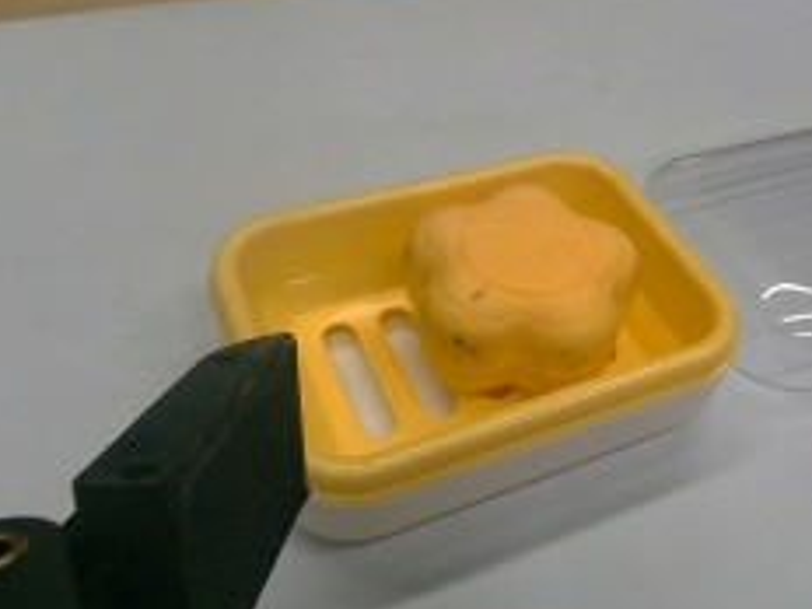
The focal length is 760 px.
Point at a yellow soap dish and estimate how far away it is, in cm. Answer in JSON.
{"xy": [421, 449], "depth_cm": 17.0}
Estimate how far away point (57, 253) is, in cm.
24.6
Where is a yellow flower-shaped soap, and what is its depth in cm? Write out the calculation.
Pixel: (523, 267)
Endpoints: (407, 288), (631, 288)
Span in pixels = 631 - 407 = 224 px
Real span: about 6.0 cm
Depth = focal length * real span / span in pixels = 760 * 6.0 / 224 = 20.4 cm
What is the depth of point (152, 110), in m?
0.300
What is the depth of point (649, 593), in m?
0.191
